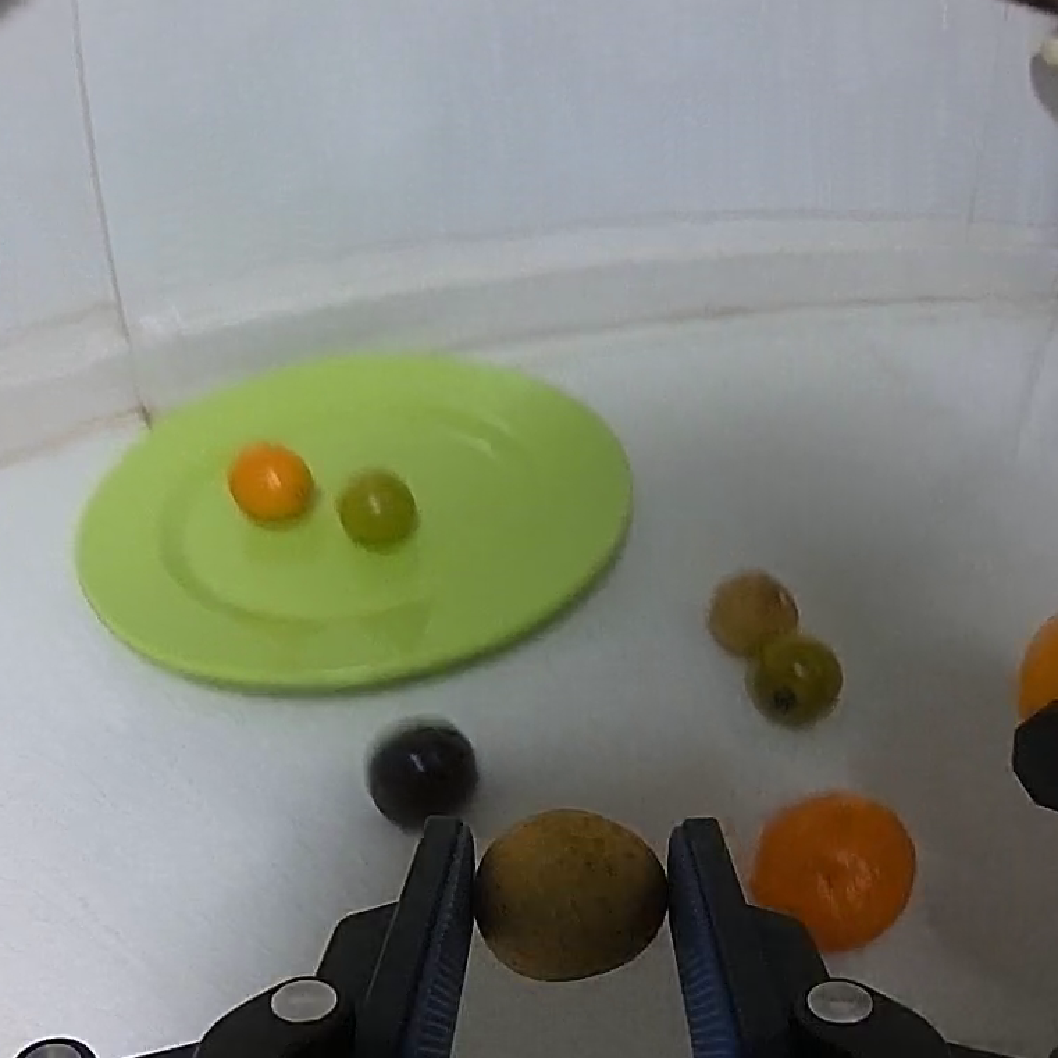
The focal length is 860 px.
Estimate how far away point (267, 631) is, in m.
0.27
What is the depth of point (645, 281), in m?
0.47
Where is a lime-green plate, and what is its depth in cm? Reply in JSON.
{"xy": [522, 481], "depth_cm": 34.2}
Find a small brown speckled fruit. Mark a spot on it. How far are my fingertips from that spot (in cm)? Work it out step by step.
Where the fingertips would meet: pixel (568, 847), depth ≈ 13.1 cm
Small brown speckled fruit: pixel (567, 901), depth ≈ 10.6 cm
Forward = object depth − fingertip depth = 10.6 − 13.1 = -2.5 cm
Right of the fingertips ≈ 0.0 cm
Down from the fingertips ≈ 0.1 cm
Straight-line distance = √(forward² + right² + down²) = √((-2.5)² + 0.0² + 0.1²) = 2.5 cm
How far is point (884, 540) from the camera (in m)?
0.34
